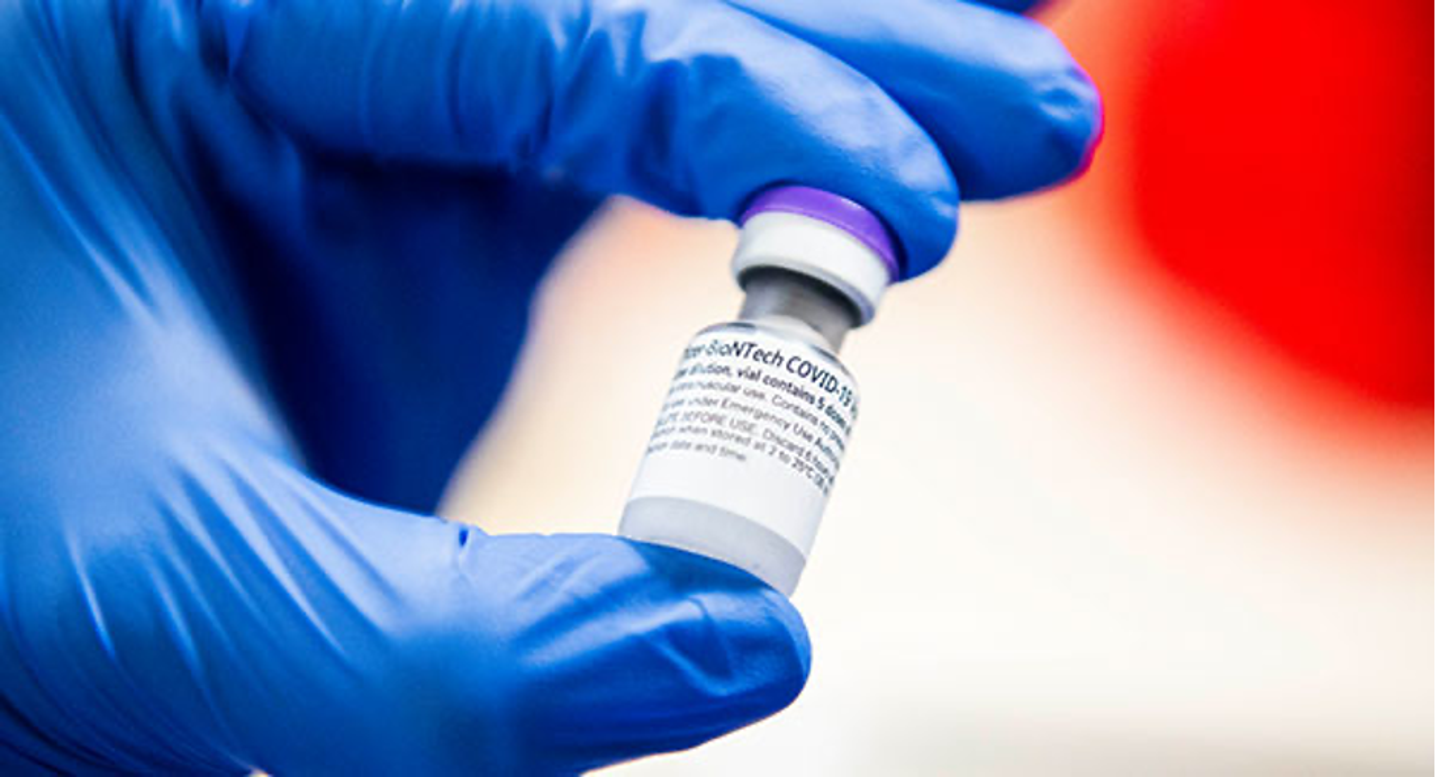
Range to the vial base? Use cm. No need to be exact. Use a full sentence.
The vial base appears at a camera distance of 17 cm.
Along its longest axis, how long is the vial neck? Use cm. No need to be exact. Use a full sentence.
In real life, the vial neck is about 1 cm long.
